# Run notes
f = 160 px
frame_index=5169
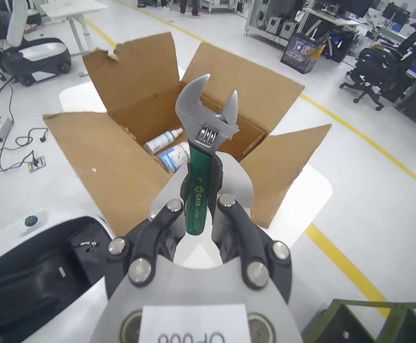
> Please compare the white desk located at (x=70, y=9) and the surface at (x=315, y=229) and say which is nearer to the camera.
surface at (x=315, y=229)
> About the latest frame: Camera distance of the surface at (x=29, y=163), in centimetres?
109.1
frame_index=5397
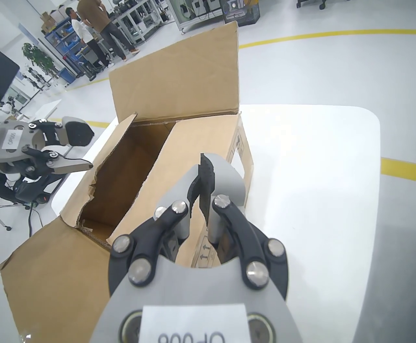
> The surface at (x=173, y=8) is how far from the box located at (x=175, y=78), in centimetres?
382.4
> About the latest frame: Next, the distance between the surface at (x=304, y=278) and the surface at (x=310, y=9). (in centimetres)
300.6
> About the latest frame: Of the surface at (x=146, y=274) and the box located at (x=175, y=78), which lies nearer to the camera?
surface at (x=146, y=274)
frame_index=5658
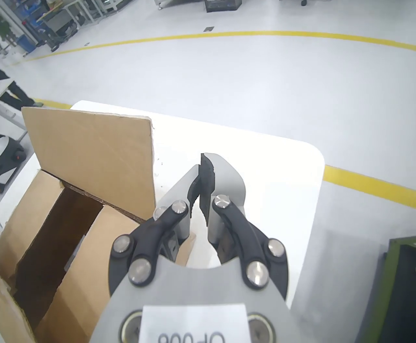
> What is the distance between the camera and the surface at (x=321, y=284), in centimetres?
65.2
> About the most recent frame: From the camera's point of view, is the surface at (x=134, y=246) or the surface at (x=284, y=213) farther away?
surface at (x=284, y=213)
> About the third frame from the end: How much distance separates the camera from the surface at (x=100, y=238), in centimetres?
68.7
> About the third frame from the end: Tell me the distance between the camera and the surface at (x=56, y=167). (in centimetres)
109.4
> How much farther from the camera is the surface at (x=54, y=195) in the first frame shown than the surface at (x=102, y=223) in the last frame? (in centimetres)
78.9
